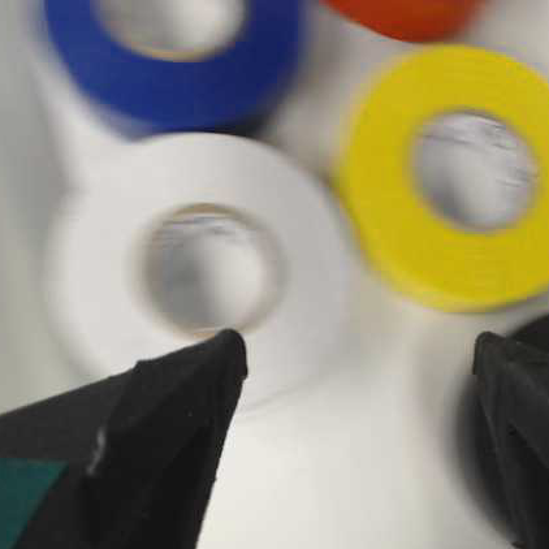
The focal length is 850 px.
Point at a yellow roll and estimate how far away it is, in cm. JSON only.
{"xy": [440, 263], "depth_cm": 22.6}
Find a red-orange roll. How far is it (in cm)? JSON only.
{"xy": [409, 20], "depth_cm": 24.7}
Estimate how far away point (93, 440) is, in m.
0.094
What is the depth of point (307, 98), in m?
0.252
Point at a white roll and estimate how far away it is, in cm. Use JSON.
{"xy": [180, 189], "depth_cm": 22.1}
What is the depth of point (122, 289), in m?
0.214
